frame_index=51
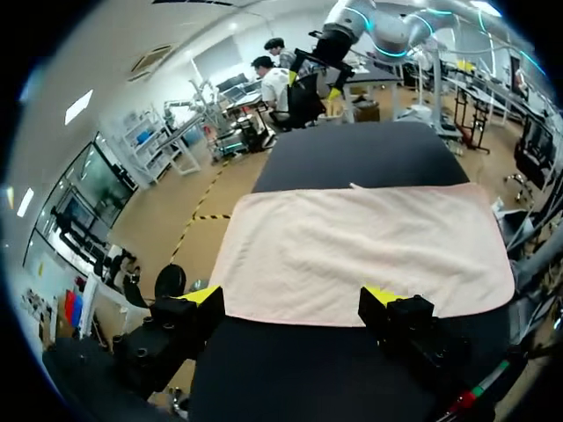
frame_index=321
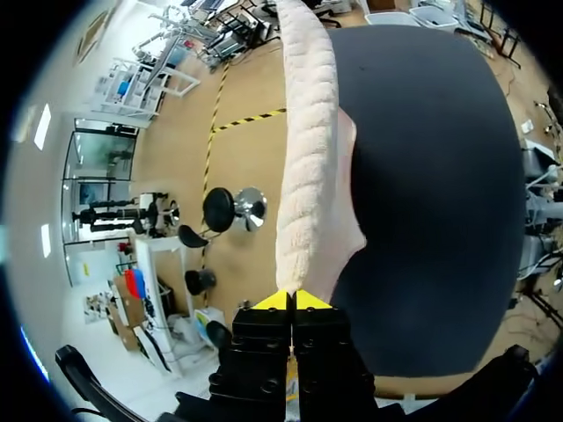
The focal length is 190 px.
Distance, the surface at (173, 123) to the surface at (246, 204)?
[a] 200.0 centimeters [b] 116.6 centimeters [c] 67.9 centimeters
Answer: [a] 200.0 centimeters
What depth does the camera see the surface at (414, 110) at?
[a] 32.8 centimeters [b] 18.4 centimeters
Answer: [a] 32.8 centimeters
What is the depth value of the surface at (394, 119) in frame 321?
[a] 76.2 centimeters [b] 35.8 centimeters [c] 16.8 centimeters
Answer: [b] 35.8 centimeters
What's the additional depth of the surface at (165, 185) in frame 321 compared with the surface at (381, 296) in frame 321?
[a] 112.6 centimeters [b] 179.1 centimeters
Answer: [b] 179.1 centimeters
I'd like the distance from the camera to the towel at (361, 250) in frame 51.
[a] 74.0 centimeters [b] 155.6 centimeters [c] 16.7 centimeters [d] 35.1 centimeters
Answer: [d] 35.1 centimeters
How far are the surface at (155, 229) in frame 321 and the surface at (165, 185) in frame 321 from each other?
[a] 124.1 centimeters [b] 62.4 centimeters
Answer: [b] 62.4 centimeters
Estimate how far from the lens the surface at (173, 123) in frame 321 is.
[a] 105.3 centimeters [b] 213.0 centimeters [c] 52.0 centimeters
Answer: [b] 213.0 centimeters
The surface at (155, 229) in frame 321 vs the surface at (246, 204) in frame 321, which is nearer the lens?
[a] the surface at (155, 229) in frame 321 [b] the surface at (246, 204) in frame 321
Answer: [b] the surface at (246, 204) in frame 321
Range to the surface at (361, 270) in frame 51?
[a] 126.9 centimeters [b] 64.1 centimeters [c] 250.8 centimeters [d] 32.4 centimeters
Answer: [d] 32.4 centimeters
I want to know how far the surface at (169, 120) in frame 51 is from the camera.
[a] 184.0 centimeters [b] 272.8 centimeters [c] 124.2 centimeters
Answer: [a] 184.0 centimeters
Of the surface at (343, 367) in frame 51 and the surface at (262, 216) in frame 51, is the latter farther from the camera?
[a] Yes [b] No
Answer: [a] Yes
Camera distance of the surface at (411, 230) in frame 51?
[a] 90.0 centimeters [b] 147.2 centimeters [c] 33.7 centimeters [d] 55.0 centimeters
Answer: [c] 33.7 centimeters
